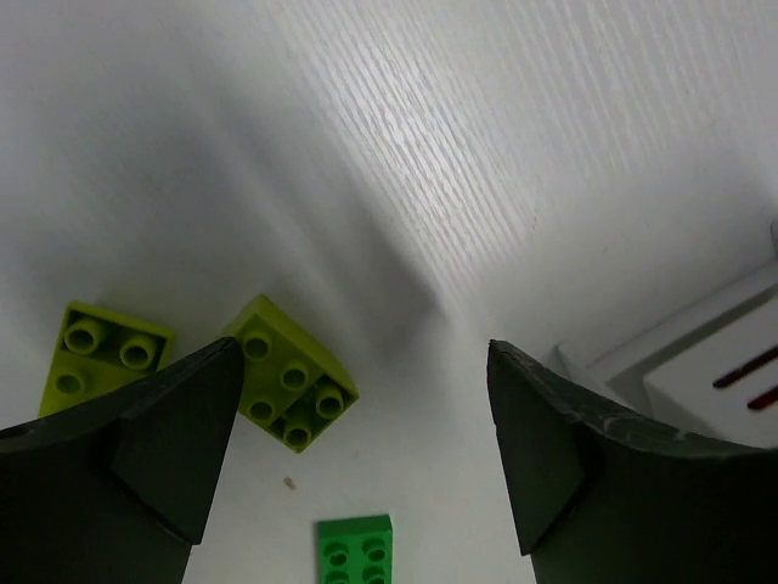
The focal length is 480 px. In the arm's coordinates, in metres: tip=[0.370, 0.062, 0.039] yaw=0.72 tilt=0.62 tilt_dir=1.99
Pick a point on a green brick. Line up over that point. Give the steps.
Green brick: at (355, 546)
Where the gripper would land: (350, 319)
Offset right in the picture ≈ 0.000 m
Offset up in the picture ≈ -0.101 m
Picture right, in the arm's axes = (cos(yaw), sin(yaw)) = (cos(0.72), sin(0.72)) = (0.752, 0.659)
Picture up, in the arm's axes = (-sin(yaw), cos(yaw)) = (-0.659, 0.752)
Move = offset right · picture right + offset up · picture up = 0.000 · (0.752, 0.659) + (-0.101) · (-0.659, 0.752) = (0.067, -0.076) m
New position = tip + move = (0.370, 0.062) + (0.067, -0.076) = (0.437, -0.014) m
Distance to move = √(0.067² + (-0.076)²) = 0.101 m
Lined up already (within 0.02 m)? 0.101 ≥ 0.02, so no
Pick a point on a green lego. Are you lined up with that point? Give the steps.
Green lego: at (106, 349)
Where the gripper would land: (350, 319)
Offset right in the picture ≈ -0.079 m
Offset up in the picture ≈ 0.000 m
Picture right, in the arm's axes = (cos(yaw), sin(yaw)) = (cos(0.72), sin(0.72)) = (0.752, 0.659)
Picture up, in the arm's axes = (-sin(yaw), cos(yaw)) = (-0.659, 0.752)
Move = offset right · picture right + offset up · picture up = -0.079 · (0.752, 0.659) + 0.000 · (-0.659, 0.752) = (-0.059, -0.052) m
New position = tip + move = (0.370, 0.062) + (-0.059, -0.052) = (0.311, 0.010) m
Distance to move = √((-0.059)² + (-0.052)²) = 0.079 m
Lined up (within 0.02 m)? 0.079 ≥ 0.02, so no
